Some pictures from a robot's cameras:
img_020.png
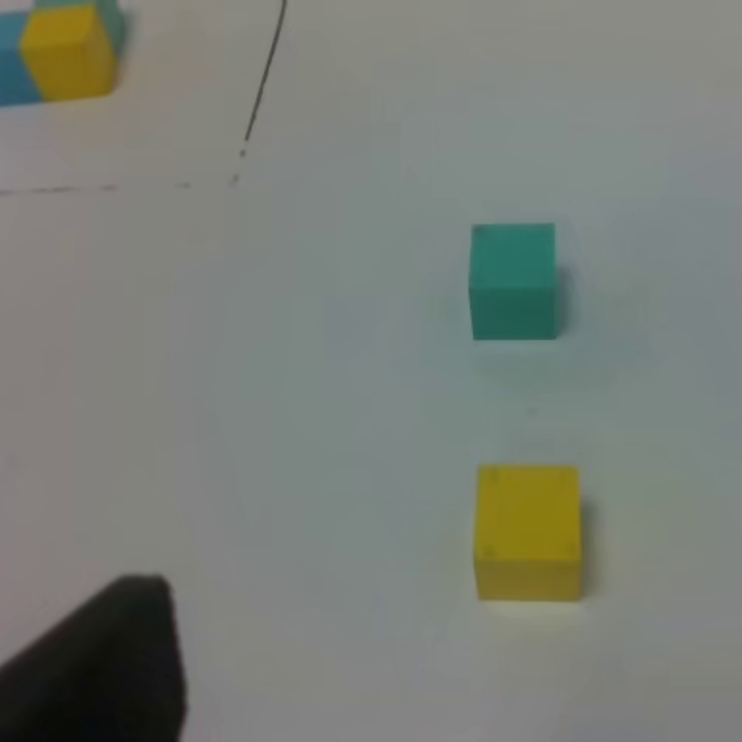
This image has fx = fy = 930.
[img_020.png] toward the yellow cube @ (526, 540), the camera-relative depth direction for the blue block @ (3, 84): closer
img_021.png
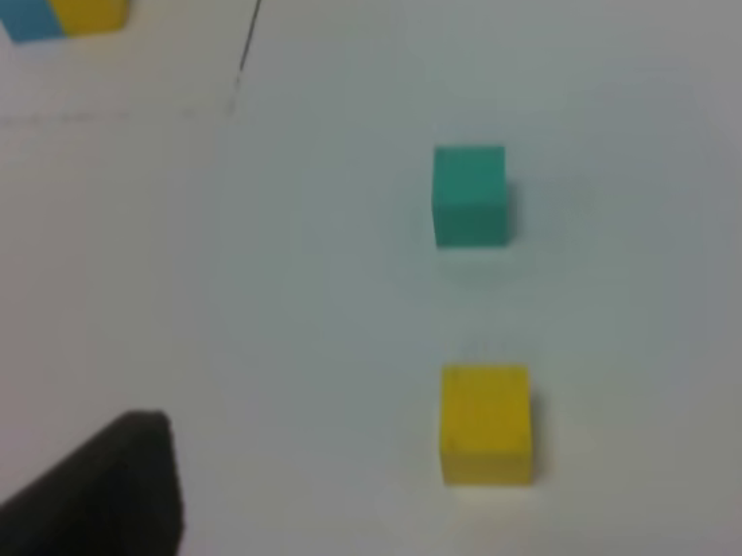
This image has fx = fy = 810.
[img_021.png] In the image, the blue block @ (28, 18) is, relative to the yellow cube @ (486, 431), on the left.
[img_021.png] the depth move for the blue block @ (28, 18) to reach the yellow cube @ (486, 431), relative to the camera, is closer
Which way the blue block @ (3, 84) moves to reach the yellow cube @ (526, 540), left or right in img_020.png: right.
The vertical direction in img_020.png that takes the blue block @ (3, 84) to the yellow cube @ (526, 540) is down.
